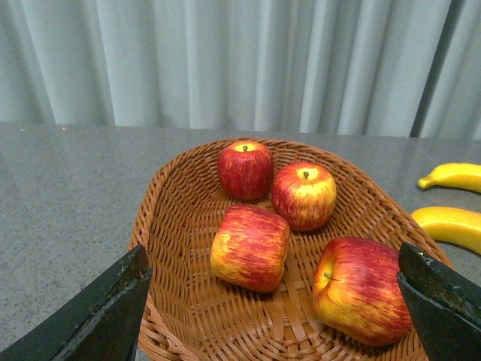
Wider than 10 centimetres? I mean the yellow-red apple located at (x=304, y=192). Reply YES or NO.
NO
Quick one: the apple basket located at (x=199, y=317) or the yellow-red apple located at (x=304, y=192), which is farther out from the camera?
yellow-red apple
How much distance separates the camera from the banana located at (x=449, y=225) (cm)? Digits only.
33.0
